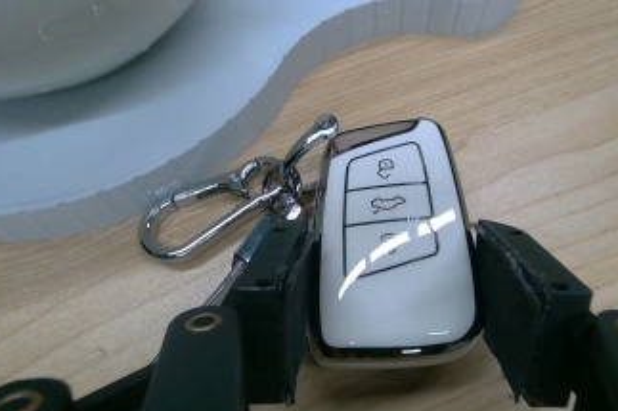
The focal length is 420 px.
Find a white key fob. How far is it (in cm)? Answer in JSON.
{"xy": [393, 320], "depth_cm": 8.2}
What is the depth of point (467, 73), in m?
0.149
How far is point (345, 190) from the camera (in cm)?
10.0
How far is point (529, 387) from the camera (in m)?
0.073
